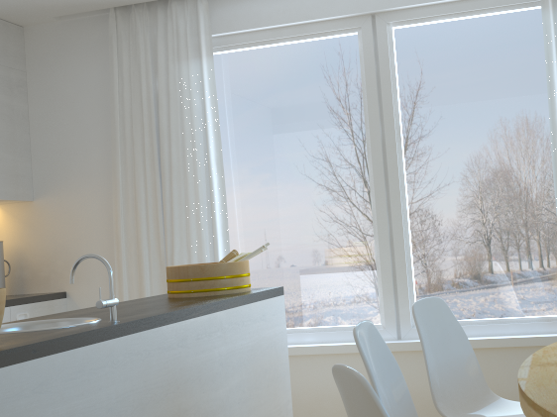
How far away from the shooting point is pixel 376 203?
5.12m

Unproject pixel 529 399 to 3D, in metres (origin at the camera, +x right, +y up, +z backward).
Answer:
(0.62, -0.47, -2.16)

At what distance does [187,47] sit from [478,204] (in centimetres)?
199

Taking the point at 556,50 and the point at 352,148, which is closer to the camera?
the point at 556,50

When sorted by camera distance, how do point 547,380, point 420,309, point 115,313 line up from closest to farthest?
point 547,380, point 115,313, point 420,309

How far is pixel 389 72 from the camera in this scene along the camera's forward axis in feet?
16.7

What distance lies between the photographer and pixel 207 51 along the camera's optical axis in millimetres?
5370

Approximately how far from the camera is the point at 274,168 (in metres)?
5.35

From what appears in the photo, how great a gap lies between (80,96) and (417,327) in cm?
323

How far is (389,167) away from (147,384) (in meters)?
2.68

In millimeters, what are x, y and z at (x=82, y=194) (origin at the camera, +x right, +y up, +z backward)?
(-1250, 90, -5656)

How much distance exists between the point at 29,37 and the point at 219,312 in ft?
10.5

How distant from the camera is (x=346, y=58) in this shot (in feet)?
17.1

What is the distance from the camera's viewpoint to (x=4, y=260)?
5.70 metres

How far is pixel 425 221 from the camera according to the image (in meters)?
5.06

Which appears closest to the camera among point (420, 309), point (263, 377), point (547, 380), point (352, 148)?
point (547, 380)

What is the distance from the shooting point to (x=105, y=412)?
8.26ft

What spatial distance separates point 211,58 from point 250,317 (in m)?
2.19

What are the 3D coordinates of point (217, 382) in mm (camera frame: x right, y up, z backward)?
(-227, -652, -3304)

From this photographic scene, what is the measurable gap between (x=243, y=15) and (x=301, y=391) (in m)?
2.29

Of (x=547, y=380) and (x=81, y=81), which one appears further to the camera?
(x=81, y=81)

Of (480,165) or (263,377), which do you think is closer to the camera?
(263,377)

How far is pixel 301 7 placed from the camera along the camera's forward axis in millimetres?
5217
